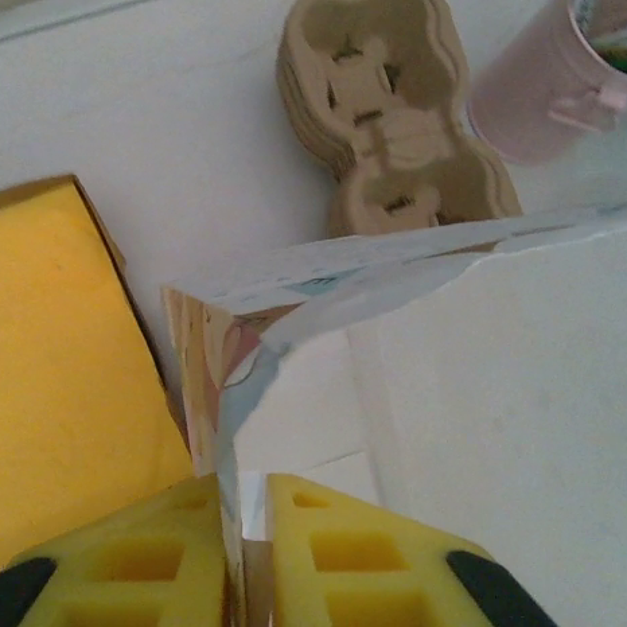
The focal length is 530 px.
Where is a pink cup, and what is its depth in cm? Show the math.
Position in the image: (550, 92)
Endpoints: (513, 42), (594, 131)
Apparent size = √((594 − 513)² + (131 − 42)²) = 120 px
Real size ≈ 8.1 cm
Distance from the camera = focal length × real size ÷ apparent size = 530 × 8.1 ÷ 120 = 35.8 cm
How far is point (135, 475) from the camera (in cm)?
32.2
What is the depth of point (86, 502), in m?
0.318
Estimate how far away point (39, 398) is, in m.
0.326
